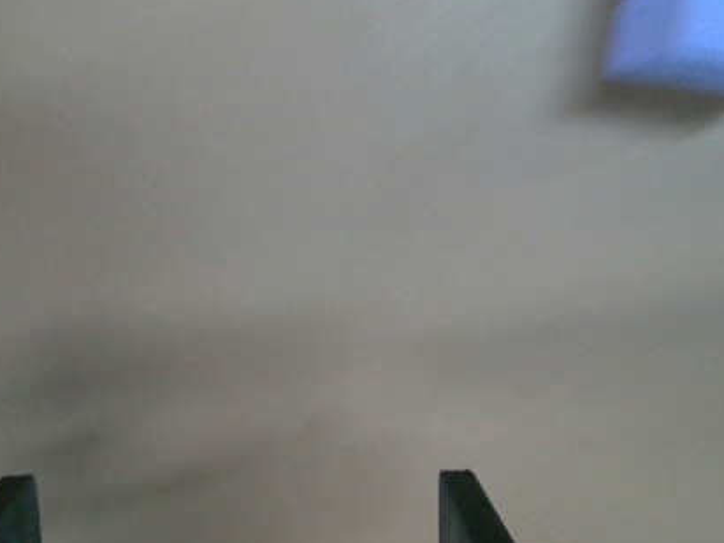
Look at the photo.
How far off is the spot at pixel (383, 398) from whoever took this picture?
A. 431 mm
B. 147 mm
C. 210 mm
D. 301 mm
D. 301 mm
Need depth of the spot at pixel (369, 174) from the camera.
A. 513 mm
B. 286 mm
B. 286 mm
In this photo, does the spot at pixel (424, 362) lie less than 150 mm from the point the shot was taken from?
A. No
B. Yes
A. No
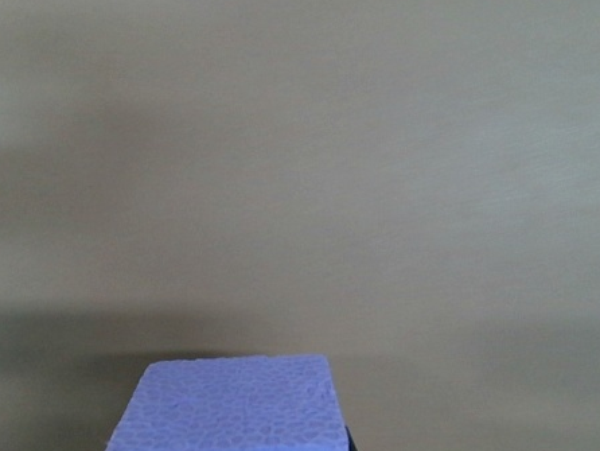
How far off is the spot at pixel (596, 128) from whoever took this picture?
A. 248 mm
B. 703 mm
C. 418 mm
A. 248 mm
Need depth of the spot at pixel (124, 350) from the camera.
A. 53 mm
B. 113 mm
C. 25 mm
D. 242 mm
D. 242 mm
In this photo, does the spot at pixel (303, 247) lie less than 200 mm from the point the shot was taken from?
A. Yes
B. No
B. No
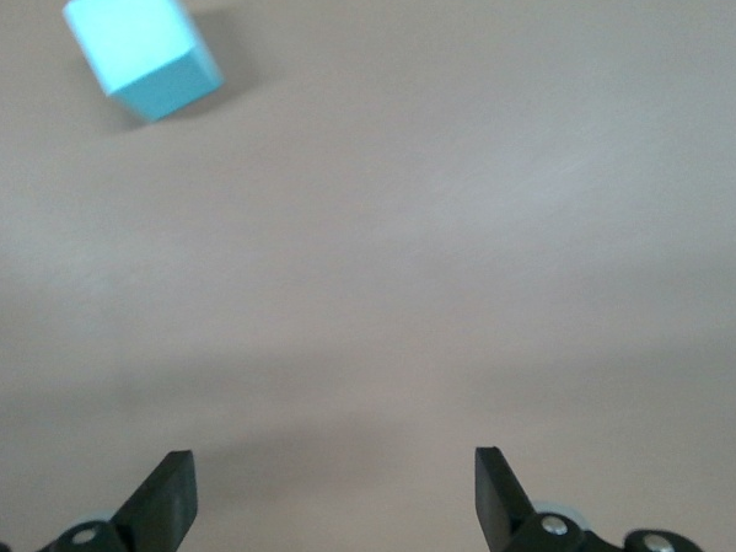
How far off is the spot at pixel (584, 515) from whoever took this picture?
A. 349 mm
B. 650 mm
A. 349 mm
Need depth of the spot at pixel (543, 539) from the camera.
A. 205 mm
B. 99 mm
B. 99 mm
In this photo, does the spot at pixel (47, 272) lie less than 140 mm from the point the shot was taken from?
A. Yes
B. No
B. No
